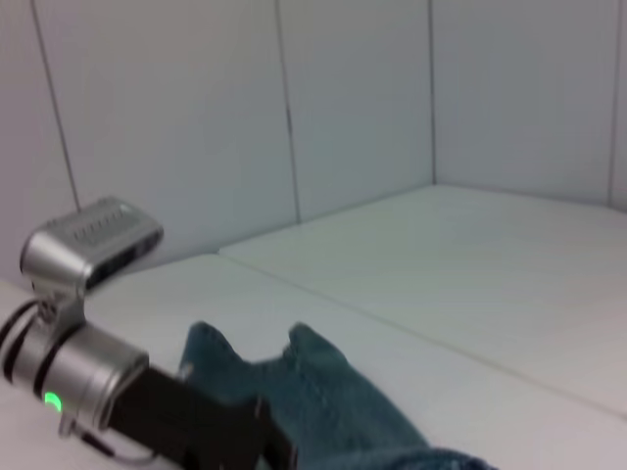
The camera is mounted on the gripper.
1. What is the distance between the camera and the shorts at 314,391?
54 cm
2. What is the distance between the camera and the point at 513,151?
116 cm
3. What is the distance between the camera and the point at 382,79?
116 cm
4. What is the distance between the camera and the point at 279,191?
107 cm
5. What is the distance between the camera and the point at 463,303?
72 cm
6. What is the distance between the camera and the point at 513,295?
74 cm
